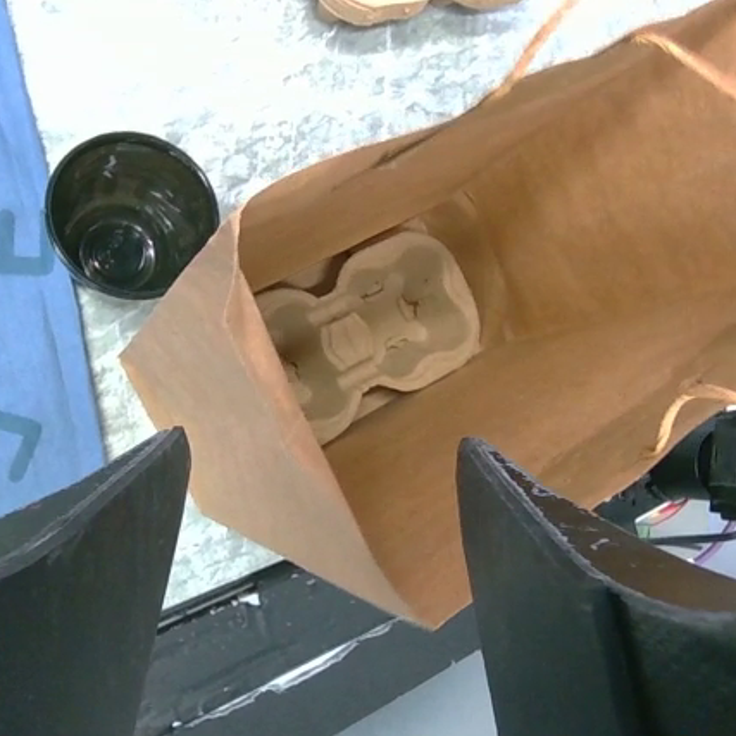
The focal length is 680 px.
Euclidean distance to the bag at (x=643, y=207) from fingertips (cm) ... 28.9
L/R offset from the fingertips to the black coffee cup at (x=133, y=211) (cm; count left as positive) ... 13.6
the black coffee cup at (x=133, y=211) axial distance ahead of gripper (cm) ... 27.1
